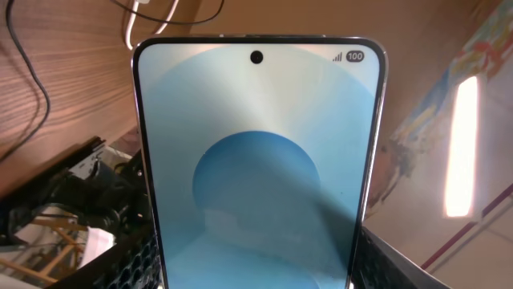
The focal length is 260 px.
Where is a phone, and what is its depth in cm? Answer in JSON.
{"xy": [259, 104], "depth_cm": 7.7}
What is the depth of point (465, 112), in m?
2.160
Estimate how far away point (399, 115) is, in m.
0.897
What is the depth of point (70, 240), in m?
2.324
